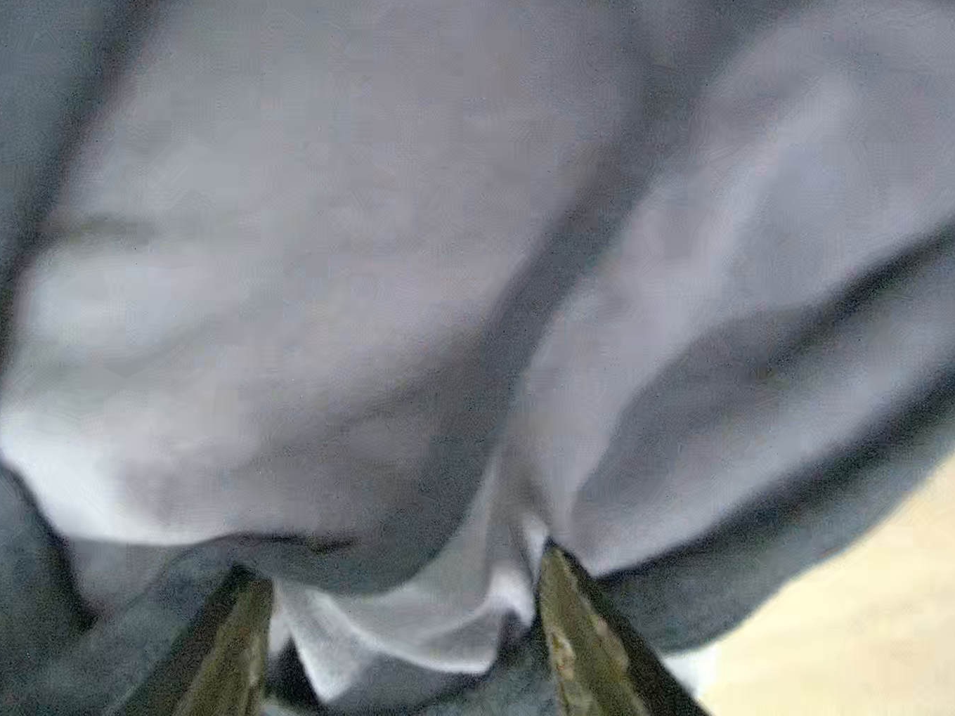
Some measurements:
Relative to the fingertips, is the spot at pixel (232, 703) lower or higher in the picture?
lower
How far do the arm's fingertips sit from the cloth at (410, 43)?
9.7 cm
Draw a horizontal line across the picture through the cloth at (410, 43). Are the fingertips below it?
yes
